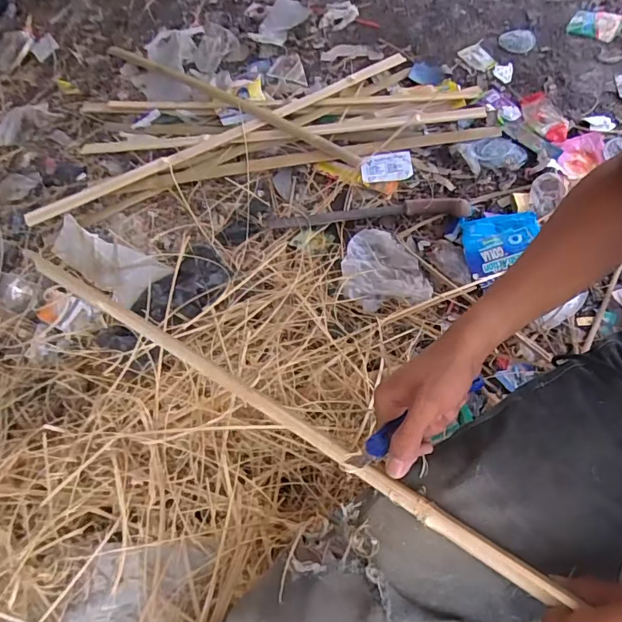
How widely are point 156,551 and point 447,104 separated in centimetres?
97.1

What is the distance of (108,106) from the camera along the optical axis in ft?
3.972

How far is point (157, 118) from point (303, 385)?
2.711ft

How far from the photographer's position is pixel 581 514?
1.138 feet

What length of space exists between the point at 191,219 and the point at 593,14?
1087 mm

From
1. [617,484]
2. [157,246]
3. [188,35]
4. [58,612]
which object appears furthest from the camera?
[188,35]

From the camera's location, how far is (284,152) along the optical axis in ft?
3.383

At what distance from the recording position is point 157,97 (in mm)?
1200

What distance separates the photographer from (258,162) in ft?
3.373

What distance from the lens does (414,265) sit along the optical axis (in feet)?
2.700

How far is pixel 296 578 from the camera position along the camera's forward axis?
0.382 metres

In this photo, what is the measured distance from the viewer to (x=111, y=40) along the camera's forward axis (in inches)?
53.46

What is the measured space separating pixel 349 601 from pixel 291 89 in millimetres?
1097

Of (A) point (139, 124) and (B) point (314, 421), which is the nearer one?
(B) point (314, 421)

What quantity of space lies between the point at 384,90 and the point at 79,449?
93.5 cm

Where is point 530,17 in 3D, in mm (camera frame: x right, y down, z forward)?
(558, -742, 1083)

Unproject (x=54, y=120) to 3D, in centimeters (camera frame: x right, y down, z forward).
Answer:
(-60.5, -46.2, 124.8)

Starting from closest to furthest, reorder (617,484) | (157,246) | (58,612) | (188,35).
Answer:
(617,484) → (58,612) → (157,246) → (188,35)

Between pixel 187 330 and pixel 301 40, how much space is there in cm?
88.5

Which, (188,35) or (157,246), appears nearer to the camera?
(157,246)

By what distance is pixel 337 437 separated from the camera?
2.066 feet

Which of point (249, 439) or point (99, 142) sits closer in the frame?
point (249, 439)

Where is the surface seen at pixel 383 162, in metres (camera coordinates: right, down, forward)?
(0.158, -0.310, 0.950)
